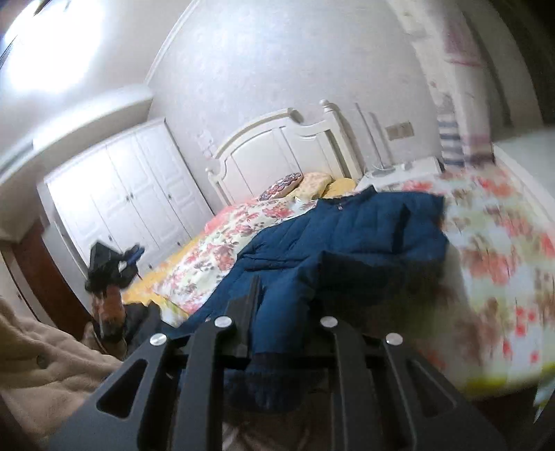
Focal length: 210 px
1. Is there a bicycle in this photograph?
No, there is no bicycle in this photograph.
2. Let me know whether the white wardrobe at [121, 194] is farther from the camera than 0.9m.
yes
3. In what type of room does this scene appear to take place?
The scene appears to take place in a bedroom.
4. Camera-to-white headboard at [284, 149] range? I need it in metres.
1.61
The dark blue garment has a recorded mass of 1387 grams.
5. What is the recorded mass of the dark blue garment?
1387 grams
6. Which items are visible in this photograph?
The photograph shows a bed with a white headboard, floral bedding, a dark blue garment, pillows, a white wardrobe and a black gripper.
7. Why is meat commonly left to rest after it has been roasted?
Resting allows the juices to settle within the meat, so that less liquid is lost when it is carved.
